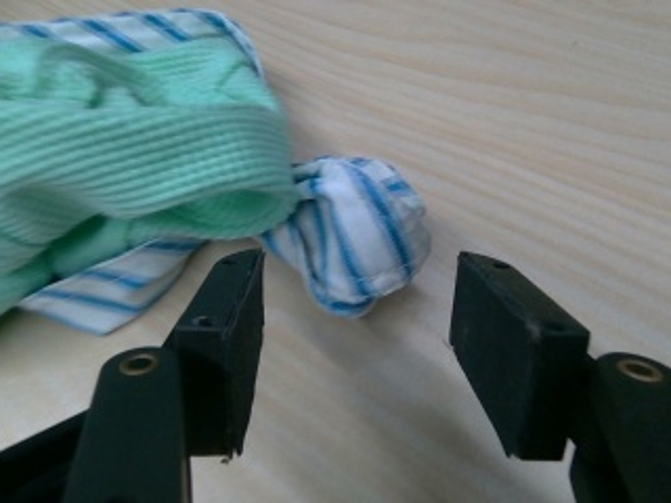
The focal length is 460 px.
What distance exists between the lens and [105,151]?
0.372 feet

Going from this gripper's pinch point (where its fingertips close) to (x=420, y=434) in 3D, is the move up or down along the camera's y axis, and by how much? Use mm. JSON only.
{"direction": "down", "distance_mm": 43}

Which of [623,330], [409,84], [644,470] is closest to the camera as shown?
[644,470]

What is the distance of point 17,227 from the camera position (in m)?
0.120

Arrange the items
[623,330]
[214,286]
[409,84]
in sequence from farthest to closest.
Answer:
[409,84], [623,330], [214,286]

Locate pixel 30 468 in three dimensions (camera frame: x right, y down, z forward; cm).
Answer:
(-4.1, 2.9, 5.8)

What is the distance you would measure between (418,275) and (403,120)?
6.7 centimetres

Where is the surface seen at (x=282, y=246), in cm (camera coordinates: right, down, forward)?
(-1.7, -0.2, 14.1)

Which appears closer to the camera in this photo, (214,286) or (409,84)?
(214,286)

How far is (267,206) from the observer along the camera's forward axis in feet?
0.432

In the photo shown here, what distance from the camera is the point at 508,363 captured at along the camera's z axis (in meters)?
0.078

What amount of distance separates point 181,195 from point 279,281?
4.6 centimetres

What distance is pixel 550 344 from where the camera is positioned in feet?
0.228

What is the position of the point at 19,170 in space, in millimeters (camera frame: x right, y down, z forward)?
(-80, -20, 110)

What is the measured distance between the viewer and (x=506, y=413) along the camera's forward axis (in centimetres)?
7.8

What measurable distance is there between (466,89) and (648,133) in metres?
0.065

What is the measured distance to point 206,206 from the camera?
0.132 meters

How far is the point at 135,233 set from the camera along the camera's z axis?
13.7 cm

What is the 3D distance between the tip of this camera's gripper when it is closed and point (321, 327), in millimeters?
35

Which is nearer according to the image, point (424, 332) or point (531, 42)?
point (424, 332)

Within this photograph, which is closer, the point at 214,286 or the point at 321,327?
the point at 214,286

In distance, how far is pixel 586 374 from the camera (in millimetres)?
71

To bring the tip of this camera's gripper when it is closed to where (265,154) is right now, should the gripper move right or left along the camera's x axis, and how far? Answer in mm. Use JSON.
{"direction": "left", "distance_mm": 23}

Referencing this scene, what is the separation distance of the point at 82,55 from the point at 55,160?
0.054 m

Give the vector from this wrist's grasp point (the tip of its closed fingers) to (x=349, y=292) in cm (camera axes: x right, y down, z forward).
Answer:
(0.0, 0.5, 1.1)

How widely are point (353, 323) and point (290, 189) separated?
0.150ft

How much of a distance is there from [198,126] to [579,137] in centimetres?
13.3
